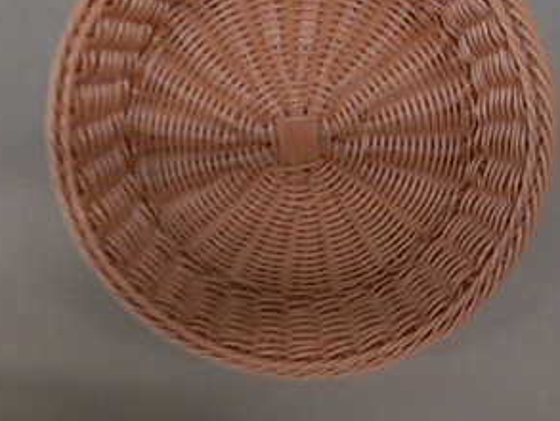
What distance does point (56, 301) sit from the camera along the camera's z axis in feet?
1.73

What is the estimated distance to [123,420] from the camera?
21.69 inches

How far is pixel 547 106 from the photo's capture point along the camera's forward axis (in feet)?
1.35

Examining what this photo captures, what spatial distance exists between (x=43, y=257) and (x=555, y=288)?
13.96 inches

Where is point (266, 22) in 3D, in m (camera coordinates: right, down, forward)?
(-0.008, -0.112, 0.454)

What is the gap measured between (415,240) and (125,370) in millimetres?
230

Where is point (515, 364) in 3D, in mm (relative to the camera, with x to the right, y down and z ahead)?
(169, 111, 519)

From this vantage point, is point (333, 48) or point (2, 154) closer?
point (333, 48)

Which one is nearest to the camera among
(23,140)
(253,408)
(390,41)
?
(390,41)

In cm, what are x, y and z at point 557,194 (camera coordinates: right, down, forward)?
(18.3, -1.0, 48.4)

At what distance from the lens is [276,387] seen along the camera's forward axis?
0.54 meters

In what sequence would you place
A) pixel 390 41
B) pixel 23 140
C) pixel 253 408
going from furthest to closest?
pixel 253 408 → pixel 23 140 → pixel 390 41

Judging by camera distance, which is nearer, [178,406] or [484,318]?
[484,318]

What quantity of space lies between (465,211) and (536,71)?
10.2cm

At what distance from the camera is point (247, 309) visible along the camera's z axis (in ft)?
1.63

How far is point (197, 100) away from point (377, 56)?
0.374 feet

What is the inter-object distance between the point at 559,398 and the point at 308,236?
8.79 inches

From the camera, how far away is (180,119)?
47.5 cm

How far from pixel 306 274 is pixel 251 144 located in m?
0.10

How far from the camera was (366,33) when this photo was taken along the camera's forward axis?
45.1 centimetres

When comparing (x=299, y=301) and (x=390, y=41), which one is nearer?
(x=390, y=41)

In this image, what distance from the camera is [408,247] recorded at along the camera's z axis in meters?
0.49

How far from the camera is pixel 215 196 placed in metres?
0.49
